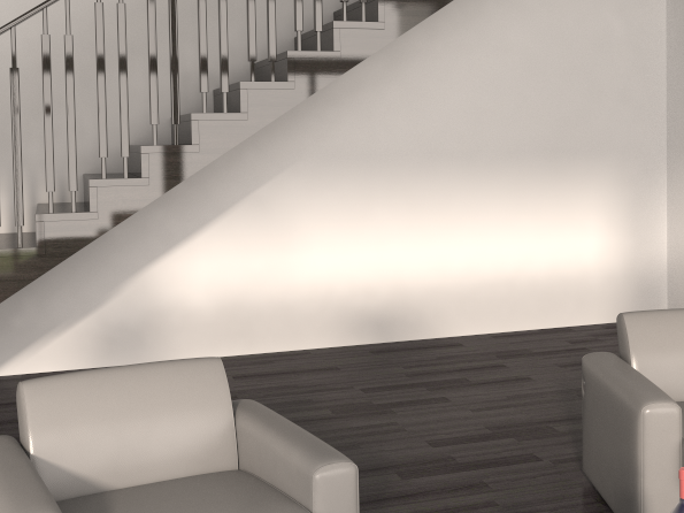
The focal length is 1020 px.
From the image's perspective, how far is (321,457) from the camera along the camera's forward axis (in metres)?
2.94

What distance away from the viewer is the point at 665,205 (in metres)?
7.72

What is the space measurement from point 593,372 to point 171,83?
291 centimetres

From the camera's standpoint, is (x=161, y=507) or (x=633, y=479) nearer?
(x=161, y=507)

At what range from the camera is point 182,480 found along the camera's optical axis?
325 cm

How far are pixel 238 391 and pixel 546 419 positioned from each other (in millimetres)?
1805

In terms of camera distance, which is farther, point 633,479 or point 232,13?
point 232,13

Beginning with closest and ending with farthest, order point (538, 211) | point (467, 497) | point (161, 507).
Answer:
1. point (161, 507)
2. point (467, 497)
3. point (538, 211)

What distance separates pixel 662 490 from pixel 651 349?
74 centimetres

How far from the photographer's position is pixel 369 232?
23.3 ft

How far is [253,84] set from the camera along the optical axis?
18.9 feet

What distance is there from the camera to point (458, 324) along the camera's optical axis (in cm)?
735

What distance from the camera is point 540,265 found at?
7.48m

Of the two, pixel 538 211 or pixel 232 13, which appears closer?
pixel 232 13

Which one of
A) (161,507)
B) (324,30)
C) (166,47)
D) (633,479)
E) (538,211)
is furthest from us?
(538,211)

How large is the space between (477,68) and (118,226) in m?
2.71

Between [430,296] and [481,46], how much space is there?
5.98 feet

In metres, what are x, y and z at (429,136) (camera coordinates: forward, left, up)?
(7.14, -0.62, 0.85)

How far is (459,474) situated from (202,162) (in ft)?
7.75

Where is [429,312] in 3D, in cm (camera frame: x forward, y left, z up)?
(728, -62, -40)

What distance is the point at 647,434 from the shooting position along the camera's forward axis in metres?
3.41

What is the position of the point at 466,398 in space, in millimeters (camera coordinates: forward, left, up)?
(5632, -684, -778)

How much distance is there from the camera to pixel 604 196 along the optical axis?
7568mm
